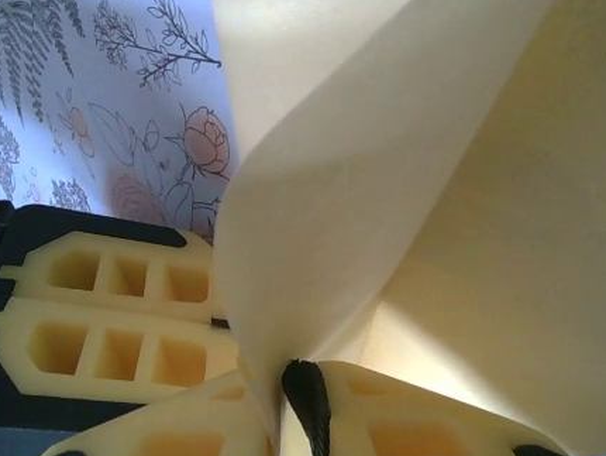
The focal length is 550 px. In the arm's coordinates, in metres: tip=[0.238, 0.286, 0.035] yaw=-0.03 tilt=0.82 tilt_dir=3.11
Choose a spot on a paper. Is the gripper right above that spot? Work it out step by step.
Paper: at (470, 122)
Where the gripper would land: (366, 334)
Error right in the picture ≈ 0.014 m
Error up in the picture ≈ 0.044 m
Picture right, in the arm's axes = (cos(yaw), sin(yaw)) = (cos(-0.03), sin(-0.03)) = (1.000, -0.030)
Picture up, in the arm's axes = (-sin(yaw), cos(yaw)) = (0.030, 1.000)
Move = error right × picture right + error up × picture up = 0.014 × (1.000, -0.030) + 0.044 × (0.030, 1.000) = (0.015, 0.044) m
Goal = tip + move = (0.238, 0.286) + (0.015, 0.044) = (0.253, 0.330) m
Length of the move = √(0.015² + 0.044²) = 0.046 m
Lined up (within 0.02 m)? 0.046 ≥ 0.02, so no
